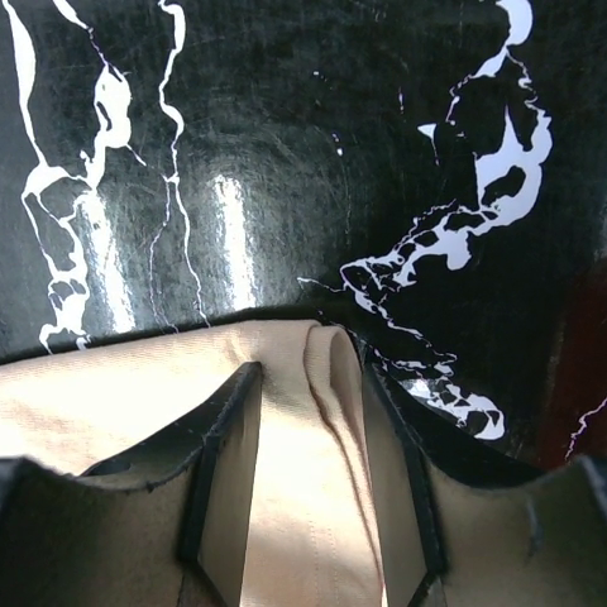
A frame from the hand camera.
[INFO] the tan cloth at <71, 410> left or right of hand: left
